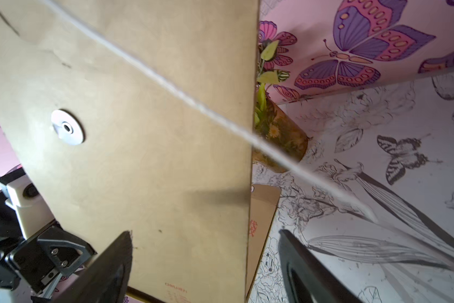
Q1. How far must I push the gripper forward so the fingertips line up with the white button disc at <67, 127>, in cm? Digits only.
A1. 6.4

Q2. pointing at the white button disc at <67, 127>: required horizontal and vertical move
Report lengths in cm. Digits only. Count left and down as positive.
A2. 10.6, -3.2

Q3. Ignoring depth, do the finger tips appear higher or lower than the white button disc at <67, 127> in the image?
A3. lower

